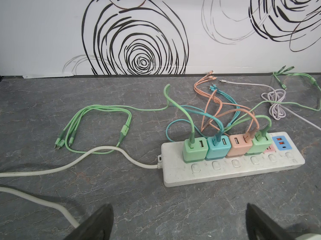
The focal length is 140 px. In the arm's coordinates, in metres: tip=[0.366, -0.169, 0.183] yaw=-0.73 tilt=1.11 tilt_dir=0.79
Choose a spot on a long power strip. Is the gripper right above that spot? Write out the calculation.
Long power strip: pixel (231, 171)
Going straight down, the gripper lands at: (168, 229)
Offset right in the picture ≈ 0.116 m
Offset up in the picture ≈ 0.085 m
Picture right, in the arm's axes = (cos(yaw), sin(yaw)) = (cos(-0.73), sin(-0.73)) = (0.745, -0.667)
Picture up, in the arm's axes = (-sin(yaw), cos(yaw)) = (0.667, 0.745)
Move = offset right × picture right + offset up × picture up = 0.116 × (0.745, -0.667) + 0.085 × (0.667, 0.745) = (0.143, -0.014) m
Target = tip + move = (0.366, -0.169) + (0.143, -0.014) = (0.509, -0.183) m
Length of the move = √(0.143² + (-0.014)²) = 0.144 m
Lined up (within 0.02 m)? 0.144 ≥ 0.02, so no
